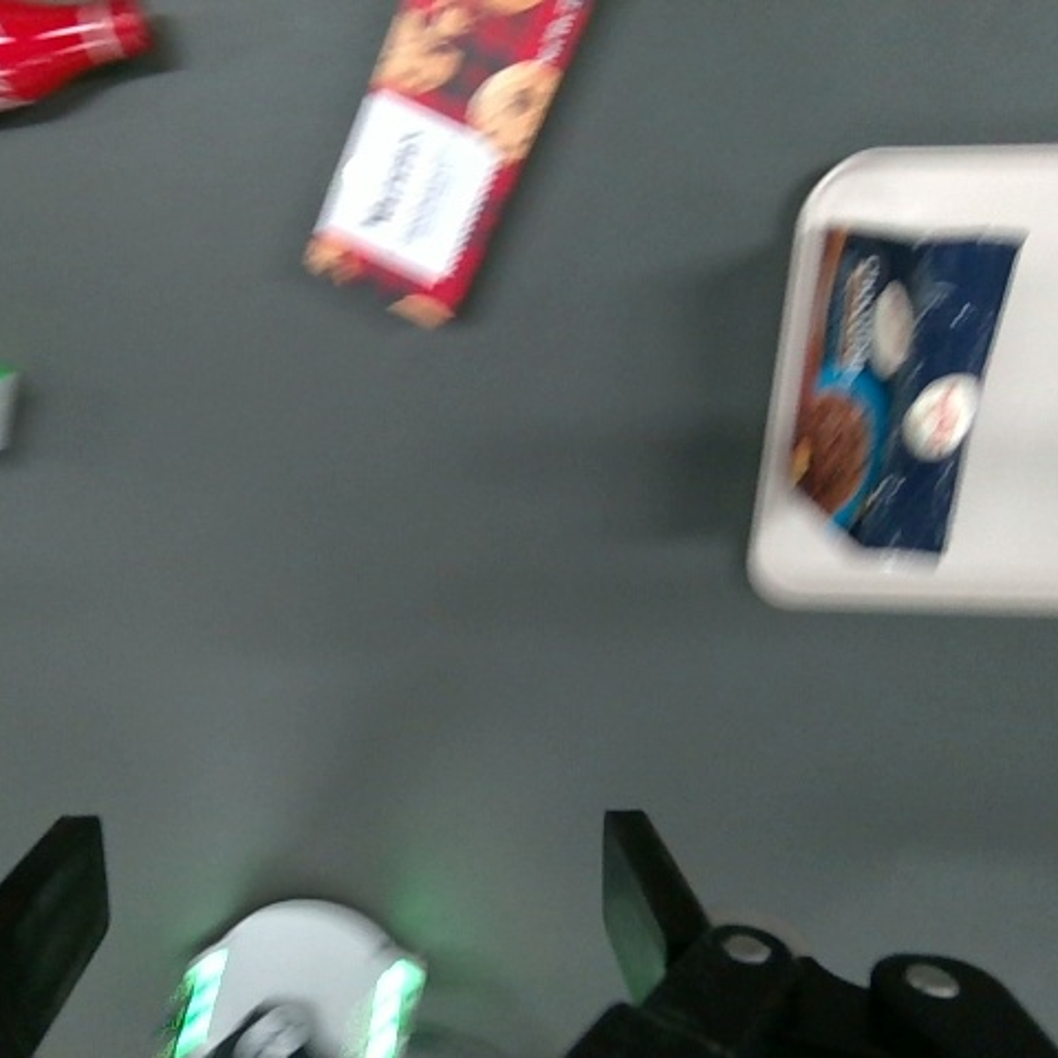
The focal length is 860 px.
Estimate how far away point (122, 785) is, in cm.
60.4
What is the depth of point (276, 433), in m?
0.505
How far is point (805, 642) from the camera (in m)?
0.542
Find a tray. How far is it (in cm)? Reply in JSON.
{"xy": [1045, 563], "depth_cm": 49.5}
